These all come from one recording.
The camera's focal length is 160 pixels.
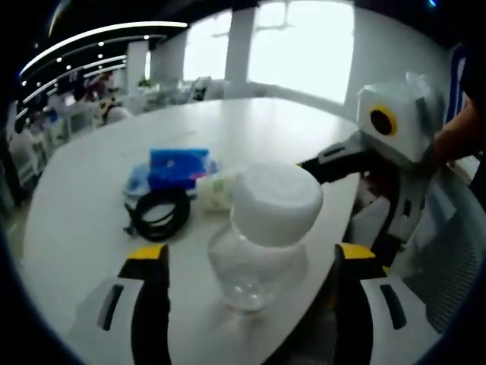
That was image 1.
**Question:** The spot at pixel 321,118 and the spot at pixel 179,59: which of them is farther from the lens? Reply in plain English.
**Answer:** For the spot at pixel 321,118 versus the spot at pixel 179,59, the deeper object is the spot at pixel 179,59.

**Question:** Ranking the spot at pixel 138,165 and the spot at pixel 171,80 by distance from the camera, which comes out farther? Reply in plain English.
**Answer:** Between the spot at pixel 138,165 and the spot at pixel 171,80, the greater distance from the camera belongs to the spot at pixel 171,80.

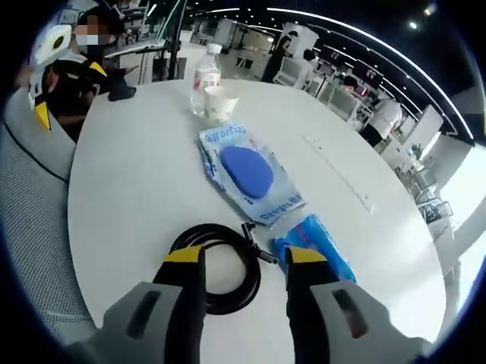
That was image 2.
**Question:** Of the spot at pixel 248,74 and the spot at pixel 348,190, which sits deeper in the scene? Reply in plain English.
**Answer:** Of the spot at pixel 248,74 and the spot at pixel 348,190, the more distant from the viewpoint is the spot at pixel 248,74.

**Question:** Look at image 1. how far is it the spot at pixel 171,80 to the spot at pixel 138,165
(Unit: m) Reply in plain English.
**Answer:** A straight line from the spot at pixel 171,80 to the spot at pixel 138,165 would be 3.10 m long.

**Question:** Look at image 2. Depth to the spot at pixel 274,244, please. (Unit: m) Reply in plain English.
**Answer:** In camera coordinates, the spot at pixel 274,244 has a depth of 0.20 m.

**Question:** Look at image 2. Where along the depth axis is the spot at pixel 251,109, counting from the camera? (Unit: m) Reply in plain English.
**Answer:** The depth of the spot at pixel 251,109 is 0.46 m.

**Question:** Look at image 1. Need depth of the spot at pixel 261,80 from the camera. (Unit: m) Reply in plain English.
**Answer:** From where the picture was taken, the spot at pixel 261,80 is about 2.38 m away.

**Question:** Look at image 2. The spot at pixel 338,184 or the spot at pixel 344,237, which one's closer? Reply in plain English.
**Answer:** Of the spot at pixel 338,184 and the spot at pixel 344,237, the one nearer the lens is the spot at pixel 344,237.

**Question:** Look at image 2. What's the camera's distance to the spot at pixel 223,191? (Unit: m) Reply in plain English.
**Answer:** The range from the camera to the spot at pixel 223,191 is 0.24 m.

